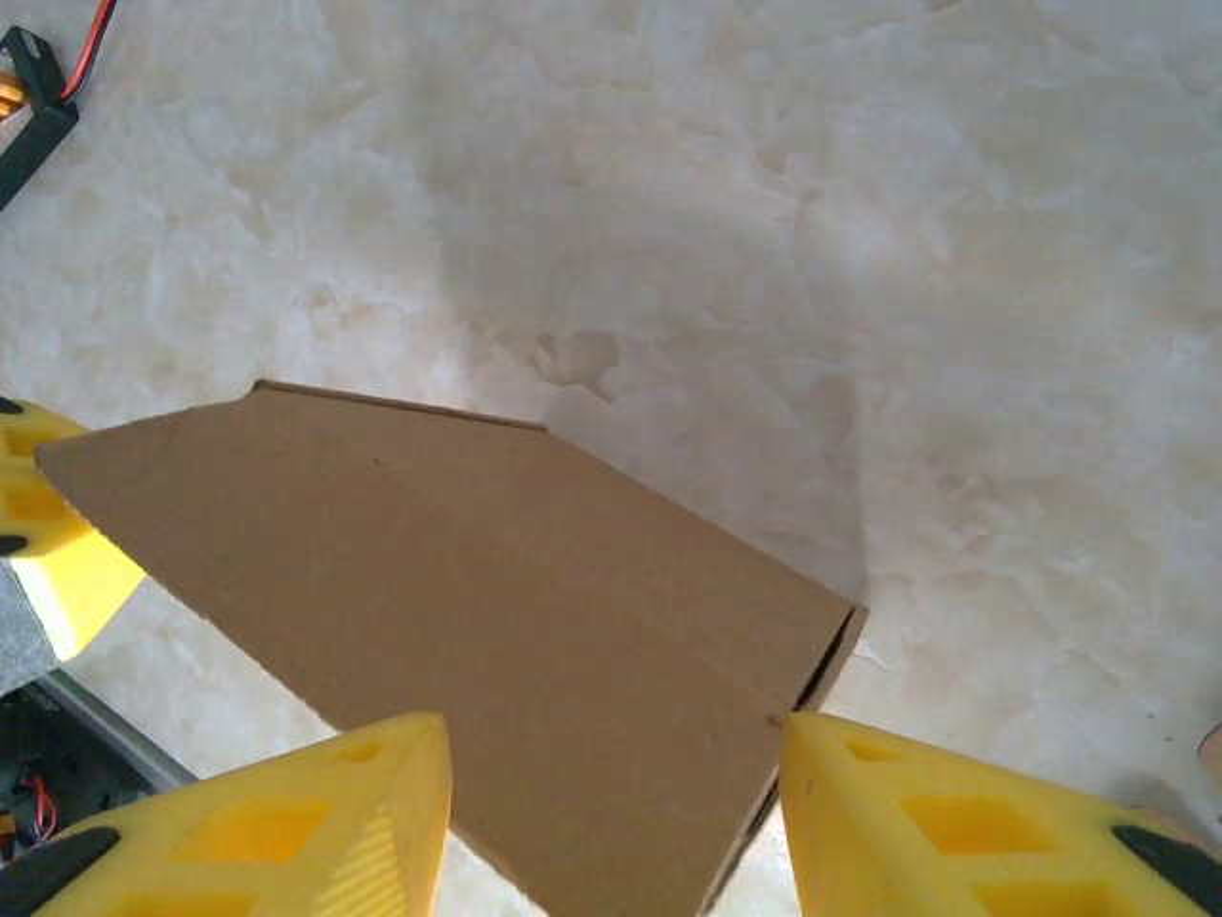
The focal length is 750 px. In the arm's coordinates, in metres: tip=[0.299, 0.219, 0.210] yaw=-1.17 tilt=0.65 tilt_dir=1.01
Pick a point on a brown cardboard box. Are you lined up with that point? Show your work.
Brown cardboard box: at (401, 554)
Spot straight below the gripper: (710, 683)
Gap right in the image ≈ -0.059 m
Gap up in the image ≈ 0.023 m
Image right, in the arm's axes = (cos(yaw), sin(yaw)) = (cos(-1.17), sin(-1.17)) = (0.390, -0.921)
Image up, in the arm's axes = (-sin(yaw), cos(yaw)) = (0.921, 0.390)
Move = gap right × image right + gap up × image up = -0.059 × (0.390, -0.921) + 0.023 × (0.921, 0.390) = (-0.002, 0.063) m
Goal = tip + move = (0.299, 0.219) + (-0.002, 0.063) = (0.297, 0.282) m
Length of the move = √((-0.002)² + 0.063²) = 0.063 m
Lined up (within 0.02 m)? 0.063 ≥ 0.02, so no
